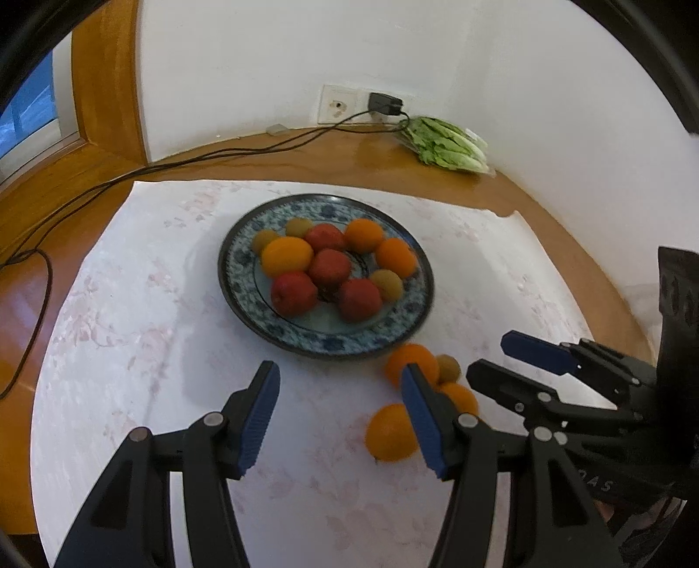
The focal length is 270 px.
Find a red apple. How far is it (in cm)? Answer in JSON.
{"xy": [295, 292], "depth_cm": 17.0}
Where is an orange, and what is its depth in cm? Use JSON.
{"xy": [389, 438], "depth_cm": 13.2}
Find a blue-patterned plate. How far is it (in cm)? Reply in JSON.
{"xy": [319, 334], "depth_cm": 18.3}
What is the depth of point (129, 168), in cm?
28.2
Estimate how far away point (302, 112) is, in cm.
42.0
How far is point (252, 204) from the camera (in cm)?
26.9
